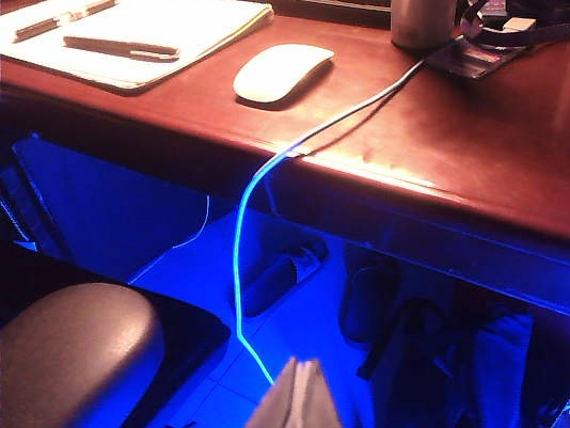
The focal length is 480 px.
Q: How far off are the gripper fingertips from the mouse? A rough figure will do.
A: 37cm
